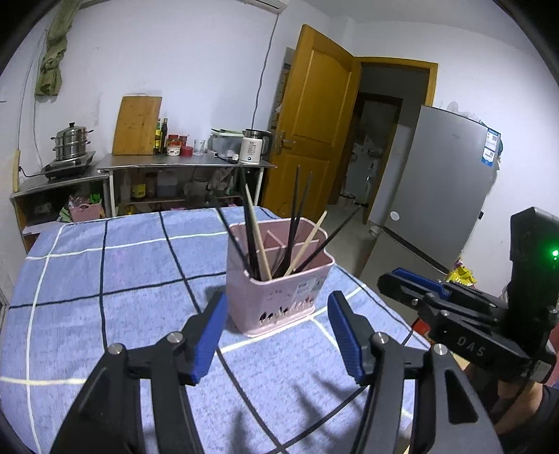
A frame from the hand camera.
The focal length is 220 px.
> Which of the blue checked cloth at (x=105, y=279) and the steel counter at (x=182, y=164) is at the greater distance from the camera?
the steel counter
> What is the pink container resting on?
It is resting on a table covered with a checked cloth.
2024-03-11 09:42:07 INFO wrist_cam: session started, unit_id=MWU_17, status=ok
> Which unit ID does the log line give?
MWU_17
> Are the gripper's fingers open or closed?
Open
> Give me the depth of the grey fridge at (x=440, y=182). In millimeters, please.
818mm
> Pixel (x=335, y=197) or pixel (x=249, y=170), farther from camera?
pixel (x=335, y=197)
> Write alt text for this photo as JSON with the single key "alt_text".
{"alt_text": "Black gripper fingers over a kitchen table with a blue and white checked cloth and a pink holder full of long utensils, with a grey fridge and a wooden door behind."}
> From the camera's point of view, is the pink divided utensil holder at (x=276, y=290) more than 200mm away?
yes
